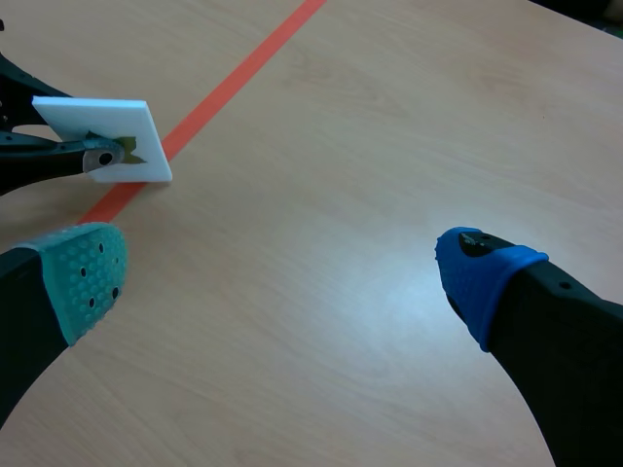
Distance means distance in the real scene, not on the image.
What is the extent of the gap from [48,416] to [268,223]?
0.20 metres

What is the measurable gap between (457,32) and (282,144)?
279 mm

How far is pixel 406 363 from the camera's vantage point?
0.28 meters

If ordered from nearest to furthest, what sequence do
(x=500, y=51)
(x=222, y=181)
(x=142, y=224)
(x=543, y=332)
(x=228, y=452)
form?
(x=543, y=332)
(x=228, y=452)
(x=142, y=224)
(x=222, y=181)
(x=500, y=51)

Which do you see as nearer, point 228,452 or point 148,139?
point 228,452

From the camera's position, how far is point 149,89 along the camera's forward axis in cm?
36.3

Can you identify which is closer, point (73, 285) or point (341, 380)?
point (73, 285)

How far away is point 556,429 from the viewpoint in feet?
0.24

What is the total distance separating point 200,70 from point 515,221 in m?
0.34

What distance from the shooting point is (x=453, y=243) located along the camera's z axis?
0.10 metres

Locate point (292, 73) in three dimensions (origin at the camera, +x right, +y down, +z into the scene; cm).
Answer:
(-2.6, -16.5, 39.5)

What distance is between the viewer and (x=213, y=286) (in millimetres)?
285

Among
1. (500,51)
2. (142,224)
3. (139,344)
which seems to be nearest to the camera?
(139,344)

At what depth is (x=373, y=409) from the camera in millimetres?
259

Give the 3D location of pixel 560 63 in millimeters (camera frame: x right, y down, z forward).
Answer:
(292, -203, 452)

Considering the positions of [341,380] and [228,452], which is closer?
[228,452]

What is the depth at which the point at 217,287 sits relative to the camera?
0.28 metres

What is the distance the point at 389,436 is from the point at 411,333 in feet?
0.24

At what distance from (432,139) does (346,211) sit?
0.13 metres

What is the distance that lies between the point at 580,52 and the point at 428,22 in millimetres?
194

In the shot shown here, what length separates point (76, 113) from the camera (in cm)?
23.6

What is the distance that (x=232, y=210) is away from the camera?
31.5 centimetres

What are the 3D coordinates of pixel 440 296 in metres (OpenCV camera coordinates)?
(0.098, 0.051, 0.302)
